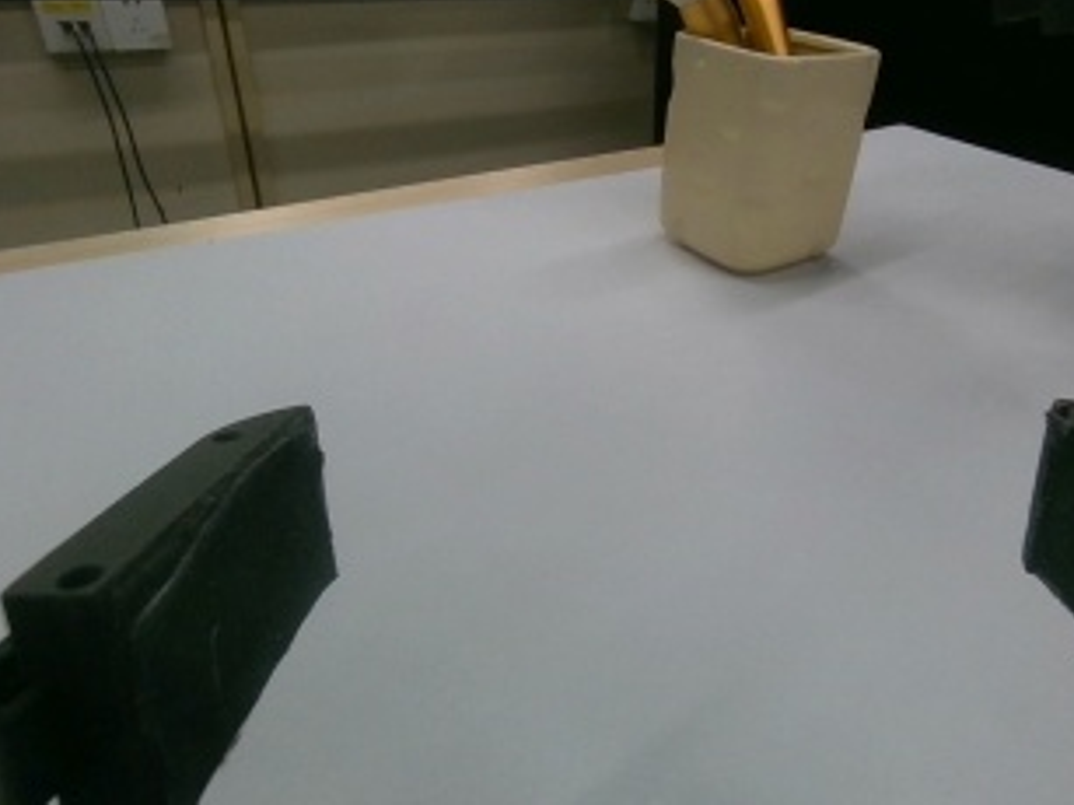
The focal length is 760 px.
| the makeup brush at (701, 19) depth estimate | 36.8 cm |
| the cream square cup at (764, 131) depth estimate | 35.2 cm |
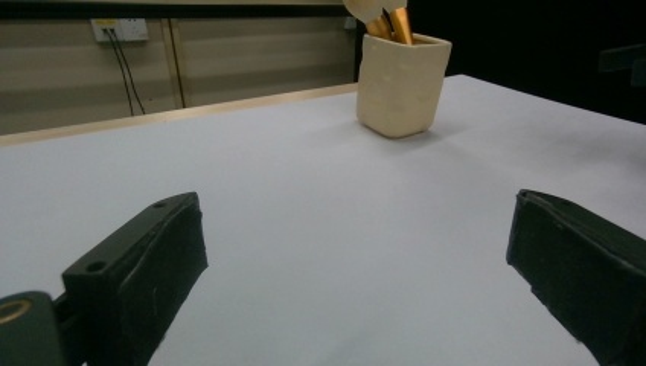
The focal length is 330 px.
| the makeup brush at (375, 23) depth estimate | 37.1 cm |
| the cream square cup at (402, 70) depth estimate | 35.4 cm |
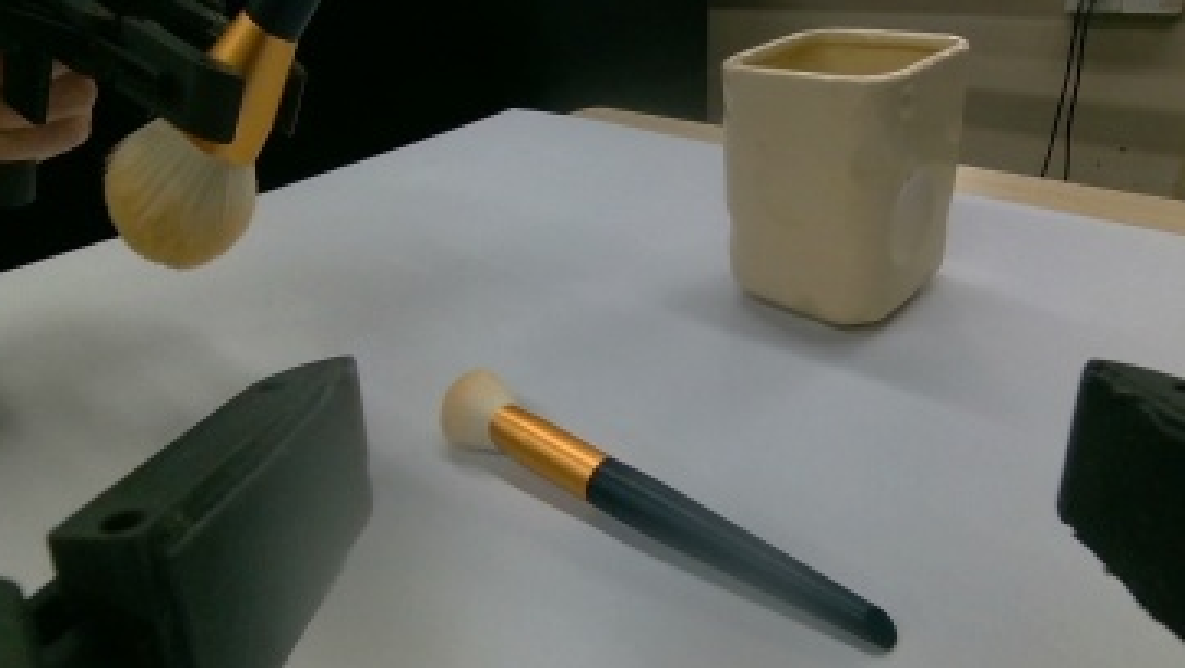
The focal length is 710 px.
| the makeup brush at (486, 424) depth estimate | 25.1 cm |
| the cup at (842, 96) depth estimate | 25.5 cm |
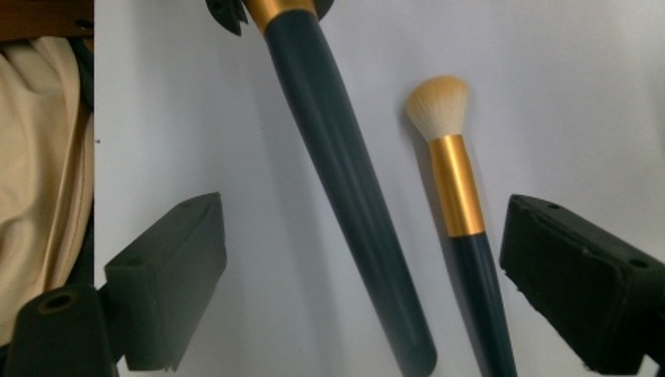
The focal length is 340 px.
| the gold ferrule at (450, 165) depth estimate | 15.6 cm |
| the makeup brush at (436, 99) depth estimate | 15.4 cm |
